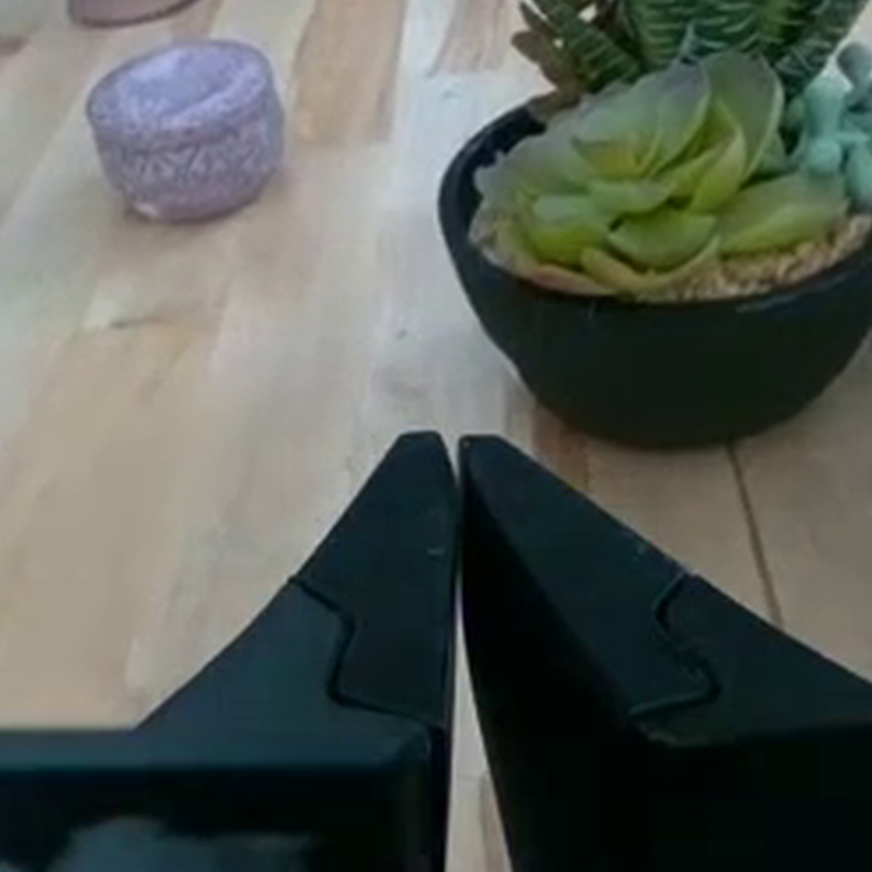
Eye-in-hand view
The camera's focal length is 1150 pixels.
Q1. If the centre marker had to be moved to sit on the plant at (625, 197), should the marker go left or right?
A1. Right

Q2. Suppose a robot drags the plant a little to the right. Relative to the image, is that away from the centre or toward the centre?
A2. Away from the centre

